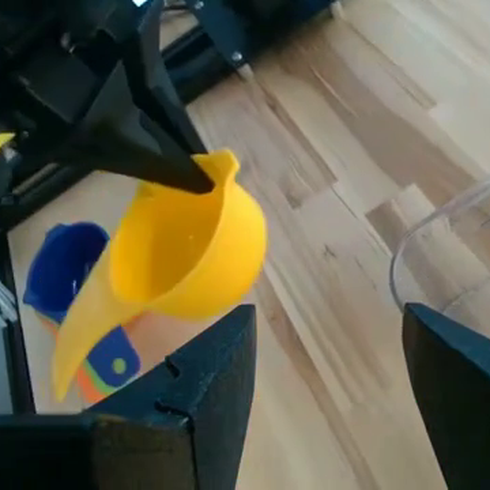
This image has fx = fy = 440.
Determine how far the end effector tips are from the yellow measuring cup. Use cm. Format: JSON
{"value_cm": 7.5}
